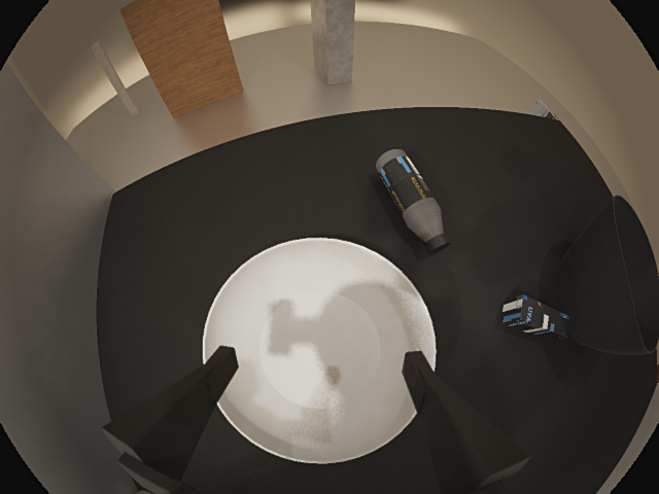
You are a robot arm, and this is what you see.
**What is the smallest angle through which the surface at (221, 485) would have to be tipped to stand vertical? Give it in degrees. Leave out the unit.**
90

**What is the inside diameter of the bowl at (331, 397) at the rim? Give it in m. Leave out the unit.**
0.213

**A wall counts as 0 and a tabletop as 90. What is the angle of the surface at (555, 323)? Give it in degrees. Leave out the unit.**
90

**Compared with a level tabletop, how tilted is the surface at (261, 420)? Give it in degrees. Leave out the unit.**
56

